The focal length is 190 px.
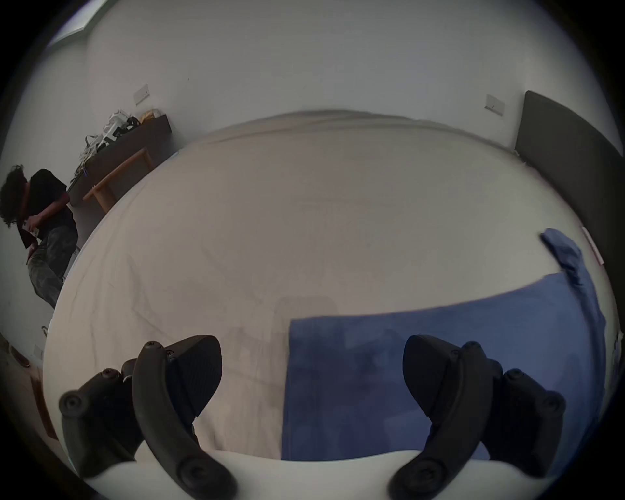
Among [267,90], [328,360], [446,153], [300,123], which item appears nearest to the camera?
[328,360]

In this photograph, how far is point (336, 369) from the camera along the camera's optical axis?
0.113 m

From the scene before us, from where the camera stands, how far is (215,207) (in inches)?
10.35

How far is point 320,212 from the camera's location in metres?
0.227

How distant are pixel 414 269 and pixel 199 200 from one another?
0.347 meters

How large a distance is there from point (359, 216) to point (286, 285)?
12.1 cm

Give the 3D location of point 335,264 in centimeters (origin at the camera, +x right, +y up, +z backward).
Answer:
(2.1, -1.3, -17.4)

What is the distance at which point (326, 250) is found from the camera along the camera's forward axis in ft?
0.609

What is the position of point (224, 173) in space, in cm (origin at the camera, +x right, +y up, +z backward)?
(-19.3, 17.0, -35.2)

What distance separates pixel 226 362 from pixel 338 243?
15.2 cm

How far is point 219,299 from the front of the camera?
0.157m

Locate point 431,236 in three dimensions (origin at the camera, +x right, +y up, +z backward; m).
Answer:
(0.138, 0.016, -0.186)

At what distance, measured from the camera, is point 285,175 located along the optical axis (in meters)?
0.306

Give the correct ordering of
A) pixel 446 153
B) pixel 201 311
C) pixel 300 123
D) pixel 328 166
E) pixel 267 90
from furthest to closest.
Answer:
pixel 267 90 → pixel 300 123 → pixel 446 153 → pixel 328 166 → pixel 201 311

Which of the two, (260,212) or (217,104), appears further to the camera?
(217,104)

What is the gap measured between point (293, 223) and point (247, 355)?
0.150 m

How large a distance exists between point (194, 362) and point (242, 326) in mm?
78

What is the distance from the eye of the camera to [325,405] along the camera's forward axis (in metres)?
0.095

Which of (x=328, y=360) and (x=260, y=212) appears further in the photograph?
(x=260, y=212)

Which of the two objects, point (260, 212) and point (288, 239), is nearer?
point (288, 239)

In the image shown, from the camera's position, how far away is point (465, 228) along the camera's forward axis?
0.627 ft

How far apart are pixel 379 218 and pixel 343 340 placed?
0.147 metres

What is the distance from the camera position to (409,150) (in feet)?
1.215
